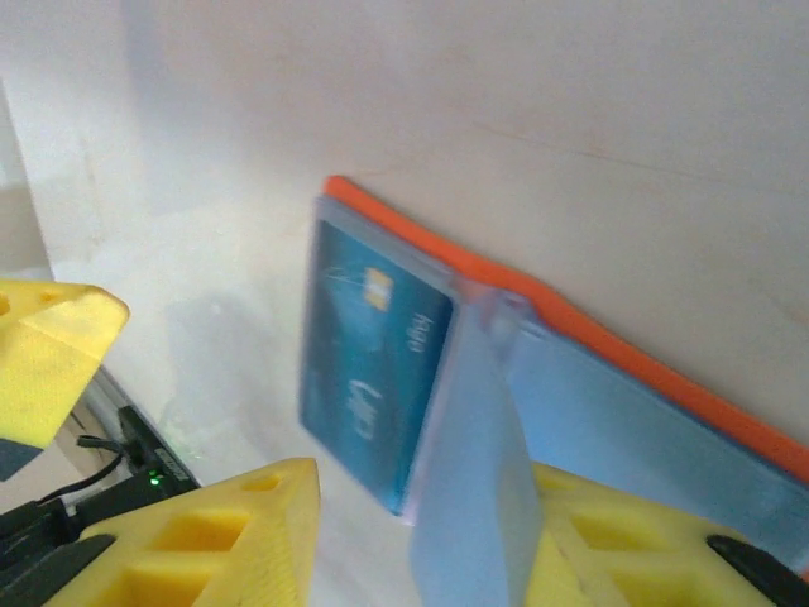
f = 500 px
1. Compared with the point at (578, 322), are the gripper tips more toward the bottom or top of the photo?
Bottom
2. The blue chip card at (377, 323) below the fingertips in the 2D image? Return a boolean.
False
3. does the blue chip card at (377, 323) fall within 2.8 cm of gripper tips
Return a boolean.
False
